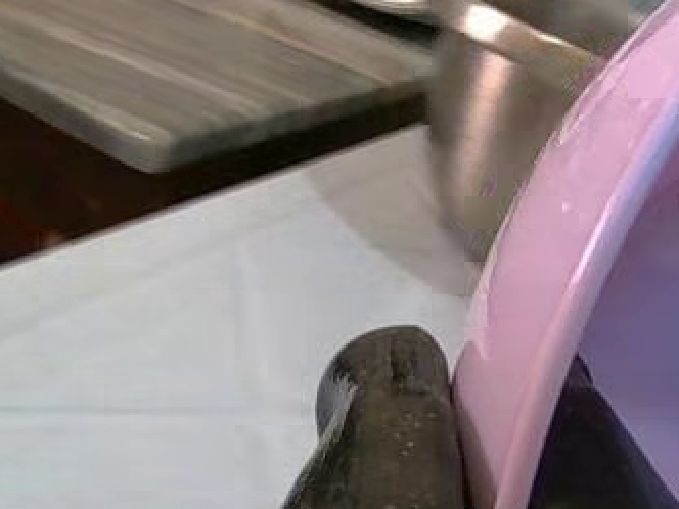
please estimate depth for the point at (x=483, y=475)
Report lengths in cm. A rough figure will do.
7 centimetres

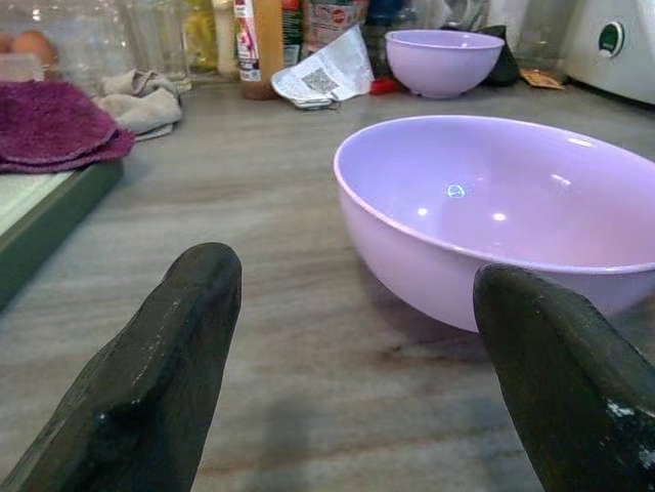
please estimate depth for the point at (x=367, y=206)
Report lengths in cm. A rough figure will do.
14 centimetres

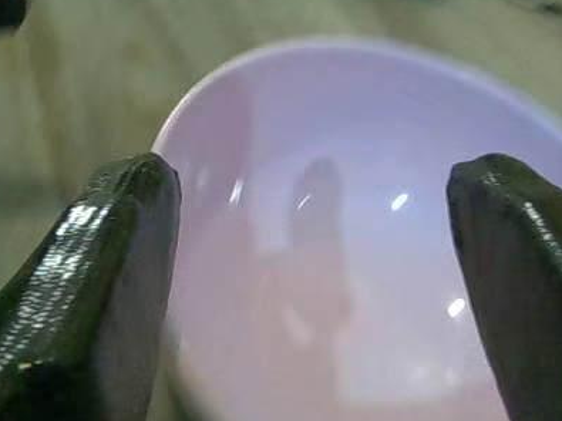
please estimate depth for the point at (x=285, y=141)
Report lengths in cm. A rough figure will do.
20 centimetres

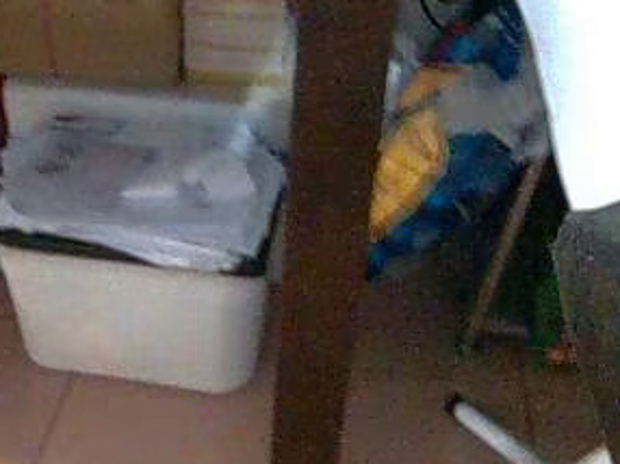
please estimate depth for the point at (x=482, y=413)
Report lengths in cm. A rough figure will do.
111 centimetres

